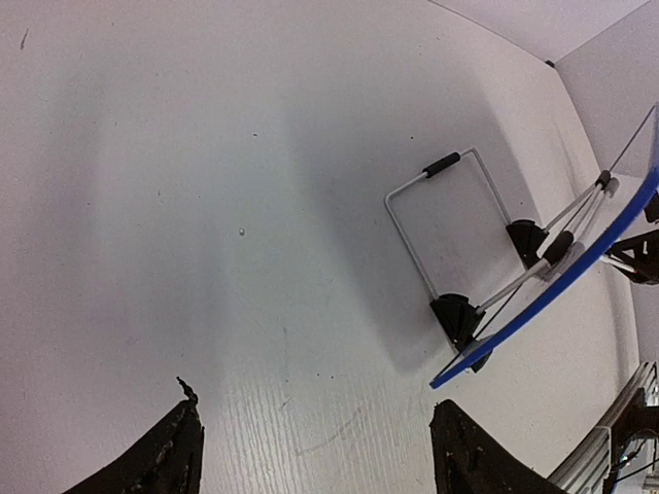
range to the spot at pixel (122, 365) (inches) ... 7.1
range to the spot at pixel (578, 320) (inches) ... 15.6
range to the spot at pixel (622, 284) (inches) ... 20.3
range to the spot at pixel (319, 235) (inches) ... 10.2
